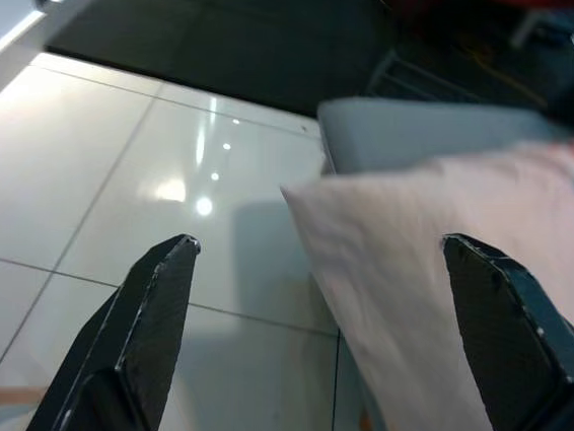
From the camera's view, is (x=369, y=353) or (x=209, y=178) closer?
(x=369, y=353)

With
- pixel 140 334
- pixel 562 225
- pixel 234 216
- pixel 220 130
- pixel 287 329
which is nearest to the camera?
pixel 140 334

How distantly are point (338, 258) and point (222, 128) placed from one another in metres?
0.804

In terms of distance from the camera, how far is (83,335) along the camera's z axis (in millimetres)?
72

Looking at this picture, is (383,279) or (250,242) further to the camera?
(250,242)

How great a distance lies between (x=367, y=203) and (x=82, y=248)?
2.172ft

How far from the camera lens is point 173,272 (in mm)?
93

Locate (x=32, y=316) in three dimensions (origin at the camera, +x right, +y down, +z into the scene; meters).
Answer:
(-0.470, 0.188, 0.777)

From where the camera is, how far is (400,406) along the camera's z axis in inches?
16.01

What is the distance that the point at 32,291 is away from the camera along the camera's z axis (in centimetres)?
80.2

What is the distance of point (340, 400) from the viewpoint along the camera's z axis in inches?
32.84

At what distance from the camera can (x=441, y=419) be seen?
366 mm

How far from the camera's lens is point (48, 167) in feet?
3.141

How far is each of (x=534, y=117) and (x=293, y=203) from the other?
2.124 ft

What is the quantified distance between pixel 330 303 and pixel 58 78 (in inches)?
42.10

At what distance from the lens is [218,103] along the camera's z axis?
1.237 meters

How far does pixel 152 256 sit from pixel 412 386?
1.210 ft

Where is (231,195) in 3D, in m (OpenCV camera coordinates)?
(-0.137, -0.050, 1.037)

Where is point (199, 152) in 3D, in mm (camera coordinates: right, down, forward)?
(-231, -166, 1099)

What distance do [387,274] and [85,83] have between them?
1083mm

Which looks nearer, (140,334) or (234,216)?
(140,334)

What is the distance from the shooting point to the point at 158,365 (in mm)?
83

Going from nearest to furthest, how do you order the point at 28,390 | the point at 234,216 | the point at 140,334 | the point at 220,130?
the point at 140,334 < the point at 28,390 < the point at 234,216 < the point at 220,130
